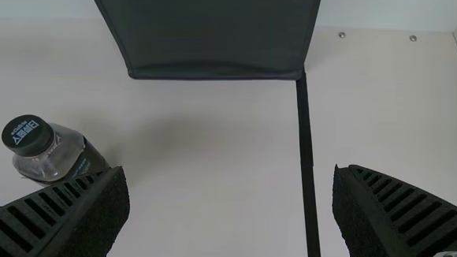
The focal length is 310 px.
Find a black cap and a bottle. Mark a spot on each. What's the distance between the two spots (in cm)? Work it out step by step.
Black cap: at (28, 135), depth ~ 29.3 cm
Bottle: at (53, 153), depth ~ 31.2 cm
Gap in the image plane ~ 2.0 cm
Depth gap = 31.2 - 29.3 = 1.9 cm
Total distance = sqrt(gap in the image plane**2 + depth gap**2) = sqrt(2.0**2 + 1.9**2) = 2.8 cm
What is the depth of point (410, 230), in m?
0.079
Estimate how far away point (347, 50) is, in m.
0.573
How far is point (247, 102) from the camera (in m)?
0.515
